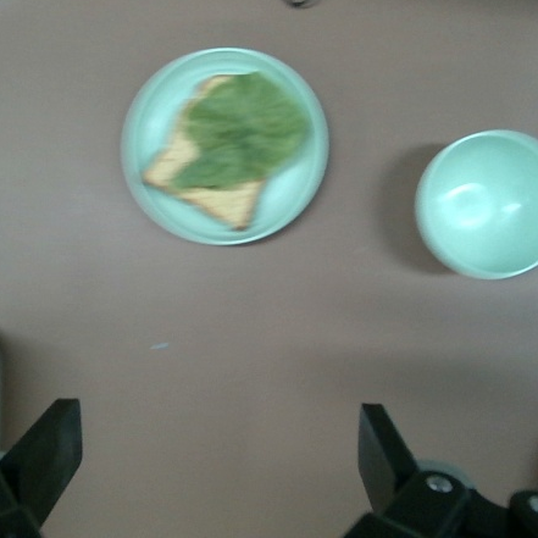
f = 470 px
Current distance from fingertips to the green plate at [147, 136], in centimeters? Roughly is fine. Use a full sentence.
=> The distance separating the green plate at [147, 136] from the fingertips is 38 centimeters.
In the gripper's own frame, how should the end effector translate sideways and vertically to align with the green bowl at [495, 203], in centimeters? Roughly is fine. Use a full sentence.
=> The alignment correction needed for the green bowl at [495, 203] in the gripper's frame is 26 centimeters to the right and 8 centimeters up.
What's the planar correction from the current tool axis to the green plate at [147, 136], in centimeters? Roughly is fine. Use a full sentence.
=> Aligning the claw with the green plate at [147, 136] in the end effector's frame takes 10 centimeters to the left and 15 centimeters up.
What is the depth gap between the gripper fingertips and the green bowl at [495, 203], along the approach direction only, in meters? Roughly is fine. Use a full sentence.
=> Along the gripper's pointing direction, the green bowl at [495, 203] lies ahead of the fingertips by 0.32 meters.
